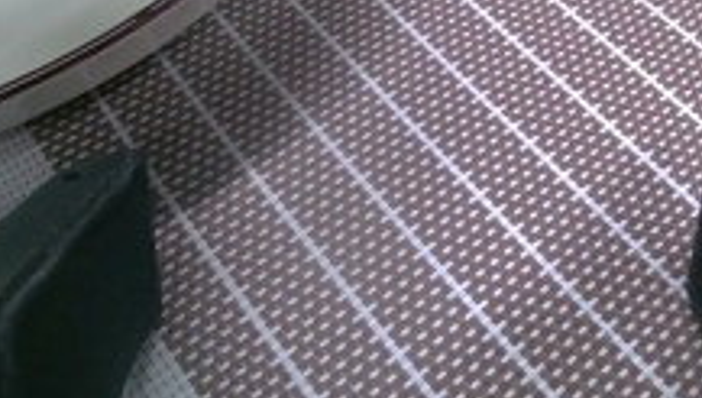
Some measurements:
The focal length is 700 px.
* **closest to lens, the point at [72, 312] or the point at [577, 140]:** point at [72, 312]
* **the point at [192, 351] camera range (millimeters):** 101
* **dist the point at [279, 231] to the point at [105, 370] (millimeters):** 37
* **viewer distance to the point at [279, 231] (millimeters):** 108
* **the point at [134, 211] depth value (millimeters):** 84
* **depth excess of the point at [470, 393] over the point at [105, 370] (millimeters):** 20
